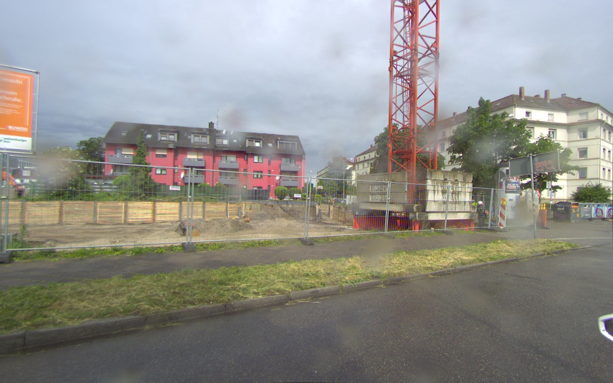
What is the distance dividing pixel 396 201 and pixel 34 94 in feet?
47.9

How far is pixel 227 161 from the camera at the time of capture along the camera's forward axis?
55933mm

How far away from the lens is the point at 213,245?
8.21 m

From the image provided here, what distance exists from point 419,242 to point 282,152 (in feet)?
170

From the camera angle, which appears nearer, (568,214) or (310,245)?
(310,245)

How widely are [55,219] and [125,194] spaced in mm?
7024

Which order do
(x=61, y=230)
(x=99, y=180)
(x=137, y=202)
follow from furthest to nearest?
1. (x=99, y=180)
2. (x=137, y=202)
3. (x=61, y=230)

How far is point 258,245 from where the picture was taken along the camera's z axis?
29.4 feet

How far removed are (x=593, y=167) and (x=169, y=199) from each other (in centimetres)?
6225

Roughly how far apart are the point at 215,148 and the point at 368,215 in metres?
43.6

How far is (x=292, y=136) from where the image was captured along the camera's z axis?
2387 inches

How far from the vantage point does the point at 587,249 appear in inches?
377

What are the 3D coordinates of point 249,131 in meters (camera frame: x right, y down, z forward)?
(-12.04, -12.11, 63.45)

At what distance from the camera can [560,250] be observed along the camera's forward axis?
953 cm

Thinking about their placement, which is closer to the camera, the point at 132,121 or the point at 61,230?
the point at 61,230

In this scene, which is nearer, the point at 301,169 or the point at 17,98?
the point at 17,98

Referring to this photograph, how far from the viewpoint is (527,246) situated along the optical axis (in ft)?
31.1

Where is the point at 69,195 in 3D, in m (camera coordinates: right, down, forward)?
(-26.79, 0.21, 35.12)

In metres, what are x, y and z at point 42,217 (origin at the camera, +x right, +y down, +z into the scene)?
(-27.97, 2.38, 33.00)

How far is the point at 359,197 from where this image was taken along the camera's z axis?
61.5ft

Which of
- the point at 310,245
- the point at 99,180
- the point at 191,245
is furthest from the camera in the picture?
the point at 99,180

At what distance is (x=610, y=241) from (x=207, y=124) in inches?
2355

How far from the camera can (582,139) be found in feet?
163
